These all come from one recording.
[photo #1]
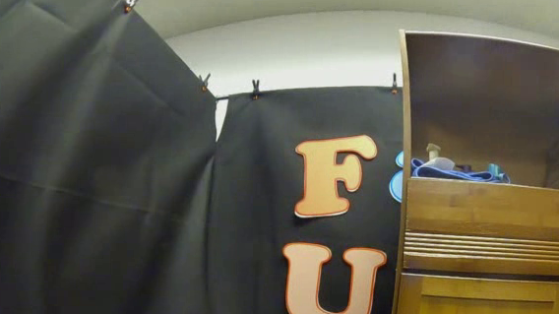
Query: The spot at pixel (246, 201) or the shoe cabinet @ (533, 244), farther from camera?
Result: spot at pixel (246, 201)
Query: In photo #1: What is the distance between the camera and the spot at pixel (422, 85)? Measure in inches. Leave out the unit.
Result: 31.7
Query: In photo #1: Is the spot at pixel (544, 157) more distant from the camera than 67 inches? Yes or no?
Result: No
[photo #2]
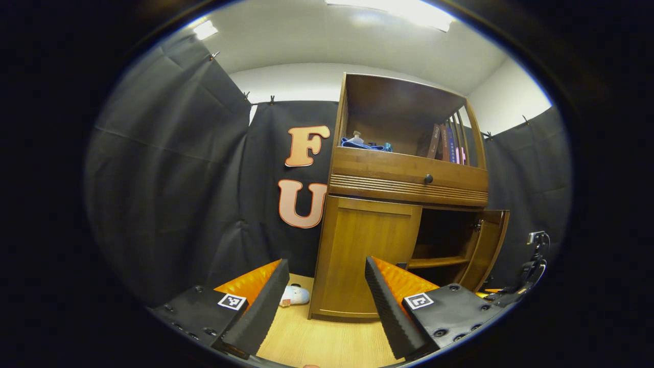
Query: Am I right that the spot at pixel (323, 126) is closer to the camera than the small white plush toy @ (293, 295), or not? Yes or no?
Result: No
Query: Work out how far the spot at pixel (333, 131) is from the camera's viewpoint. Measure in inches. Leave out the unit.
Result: 40.4
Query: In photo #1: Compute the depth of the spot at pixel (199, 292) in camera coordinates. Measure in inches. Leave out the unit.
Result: 35.3
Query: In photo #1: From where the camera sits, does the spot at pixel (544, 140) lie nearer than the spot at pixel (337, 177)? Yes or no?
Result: Yes
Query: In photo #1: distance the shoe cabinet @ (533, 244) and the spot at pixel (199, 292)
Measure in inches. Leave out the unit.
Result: 36.4
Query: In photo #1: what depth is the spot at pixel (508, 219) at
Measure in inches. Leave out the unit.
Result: 14.3
